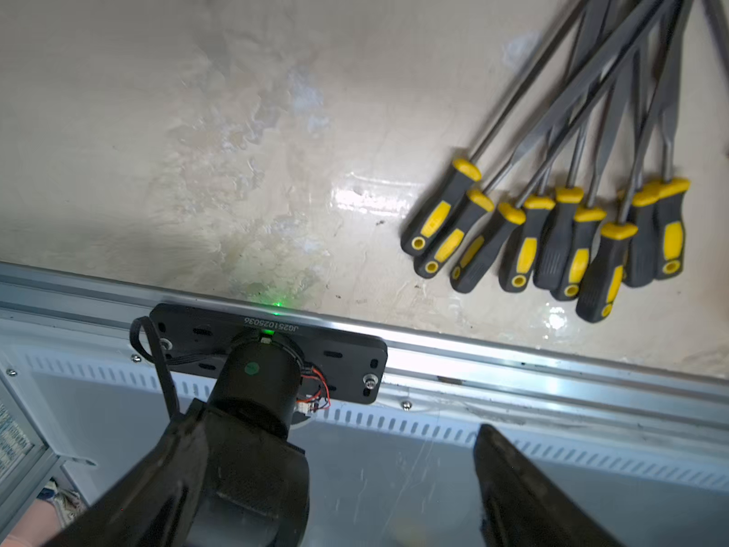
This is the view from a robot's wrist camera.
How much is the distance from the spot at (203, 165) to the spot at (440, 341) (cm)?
~21.3 cm
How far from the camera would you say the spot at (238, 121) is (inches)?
I'd say 6.8 in.
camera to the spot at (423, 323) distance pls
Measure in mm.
I'd estimate 248 mm.
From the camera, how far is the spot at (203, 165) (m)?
That's 0.187 m.
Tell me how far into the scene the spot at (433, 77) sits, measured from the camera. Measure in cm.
Maybe 16.2 cm.
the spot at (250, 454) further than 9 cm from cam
Yes.
